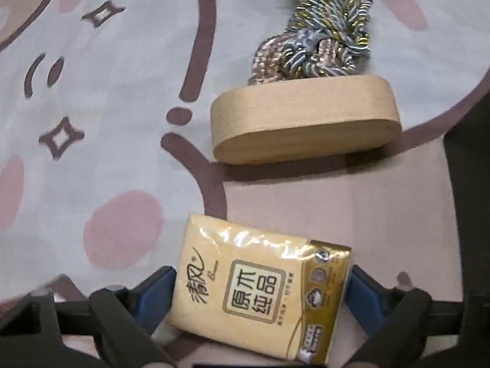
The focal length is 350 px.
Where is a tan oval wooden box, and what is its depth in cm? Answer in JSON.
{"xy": [304, 124], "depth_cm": 14.3}
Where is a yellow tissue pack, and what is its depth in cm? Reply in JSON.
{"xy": [255, 292], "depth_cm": 12.2}
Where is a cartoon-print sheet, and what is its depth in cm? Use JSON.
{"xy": [46, 96], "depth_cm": 20.1}
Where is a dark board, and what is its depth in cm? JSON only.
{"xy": [488, 190], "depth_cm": 13.9}
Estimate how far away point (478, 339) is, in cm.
5.8
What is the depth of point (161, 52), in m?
0.202
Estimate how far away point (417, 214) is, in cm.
17.2
